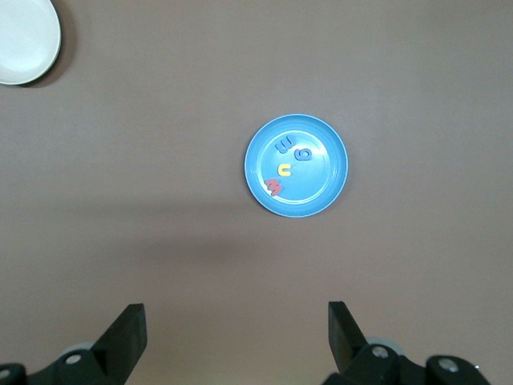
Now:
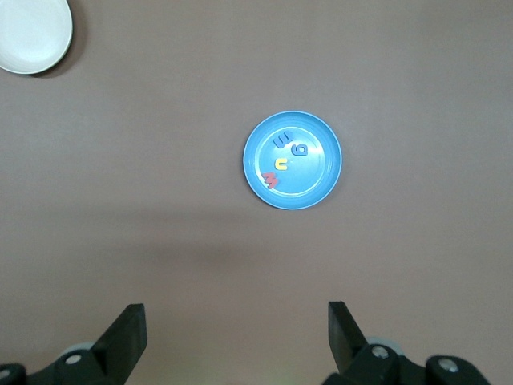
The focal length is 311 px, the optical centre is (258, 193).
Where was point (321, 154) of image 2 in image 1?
[325, 158]
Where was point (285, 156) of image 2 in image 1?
[288, 162]
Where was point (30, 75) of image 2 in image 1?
[19, 86]
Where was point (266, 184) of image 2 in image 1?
[269, 191]
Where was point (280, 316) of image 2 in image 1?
[288, 327]
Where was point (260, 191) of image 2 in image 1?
[264, 199]
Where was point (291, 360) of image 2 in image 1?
[300, 371]
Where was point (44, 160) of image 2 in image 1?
[37, 173]
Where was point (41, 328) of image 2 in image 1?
[41, 346]
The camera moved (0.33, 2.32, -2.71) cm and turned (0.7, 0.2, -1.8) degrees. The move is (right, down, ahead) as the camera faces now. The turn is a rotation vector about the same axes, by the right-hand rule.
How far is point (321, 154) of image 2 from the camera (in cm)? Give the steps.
Same point in image 1: (325, 158)
Lens distortion: small
With the camera's turn undone = (325, 158) rotated by (-0.7, -0.2, 1.8) degrees = (325, 164)
Shift in y = 164 - 154 = 10 px
Pixels from centre = 164 - 193 = -29 px
Depth = (focal length * move down - pixels from centre * move ahead) / shift = (311 * 2.32 - (-29) * (-2.71)) / 10 = (721.52 - 78.59) / 10 = 642.93 / 10 = 64.3 cm
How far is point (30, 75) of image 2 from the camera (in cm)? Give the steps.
Same point in image 1: (19, 86)
Lens distortion: small
With the camera's turn undone = (19, 86) rotated by (-0.7, -0.2, 1.8) degrees = (22, 83)
Shift in x = 22 - 30 = -8 px, too small to triangulate
Depth by eye ~ 63.9 cm
